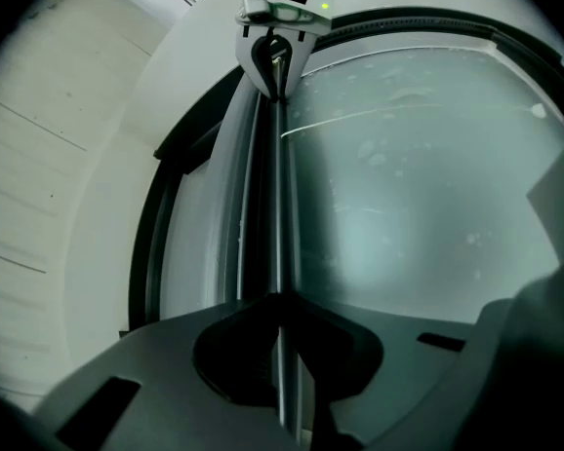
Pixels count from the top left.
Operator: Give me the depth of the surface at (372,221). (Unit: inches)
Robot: 5.8 in
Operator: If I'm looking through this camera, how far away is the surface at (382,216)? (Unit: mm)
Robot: 145 mm
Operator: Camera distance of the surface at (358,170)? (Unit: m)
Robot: 0.164 m
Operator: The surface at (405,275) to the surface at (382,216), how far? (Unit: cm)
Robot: 6.9 cm
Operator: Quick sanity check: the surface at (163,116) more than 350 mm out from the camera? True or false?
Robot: True
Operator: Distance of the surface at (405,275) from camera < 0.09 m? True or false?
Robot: False
